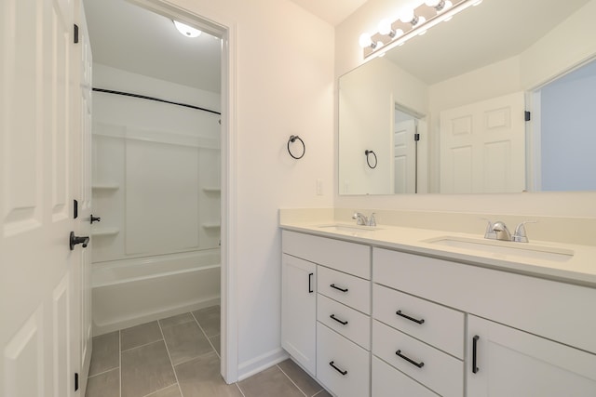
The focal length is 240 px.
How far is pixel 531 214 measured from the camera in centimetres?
104

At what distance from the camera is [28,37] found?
1.75 ft

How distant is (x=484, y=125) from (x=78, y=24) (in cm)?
194

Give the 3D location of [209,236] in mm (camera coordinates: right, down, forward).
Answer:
(-1129, 490, 3037)

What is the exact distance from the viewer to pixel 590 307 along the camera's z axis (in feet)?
1.79

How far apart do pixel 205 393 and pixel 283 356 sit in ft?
1.63

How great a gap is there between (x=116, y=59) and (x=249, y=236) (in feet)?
7.69

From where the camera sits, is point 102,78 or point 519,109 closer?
point 519,109

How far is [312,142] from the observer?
1.77 metres

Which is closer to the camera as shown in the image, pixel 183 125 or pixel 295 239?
pixel 295 239

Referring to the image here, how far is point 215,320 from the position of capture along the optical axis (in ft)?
6.81

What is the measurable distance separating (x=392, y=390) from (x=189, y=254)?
2591 millimetres

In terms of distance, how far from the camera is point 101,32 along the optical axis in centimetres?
195

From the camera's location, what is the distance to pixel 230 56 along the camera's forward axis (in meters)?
1.37

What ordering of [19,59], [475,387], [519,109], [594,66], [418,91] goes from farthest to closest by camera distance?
[418,91]
[519,109]
[594,66]
[475,387]
[19,59]

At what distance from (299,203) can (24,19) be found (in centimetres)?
139

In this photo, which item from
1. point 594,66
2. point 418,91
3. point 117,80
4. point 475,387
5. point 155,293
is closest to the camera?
point 475,387

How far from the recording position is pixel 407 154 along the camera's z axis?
1.52 meters

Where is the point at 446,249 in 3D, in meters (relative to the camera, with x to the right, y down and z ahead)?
(0.49, 0.17, 0.79)

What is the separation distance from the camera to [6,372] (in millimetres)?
429

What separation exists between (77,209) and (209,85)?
2343 mm

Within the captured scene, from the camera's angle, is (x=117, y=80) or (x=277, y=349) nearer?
(x=277, y=349)

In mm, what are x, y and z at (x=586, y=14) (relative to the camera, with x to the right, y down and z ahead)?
(1121, -717, 920)
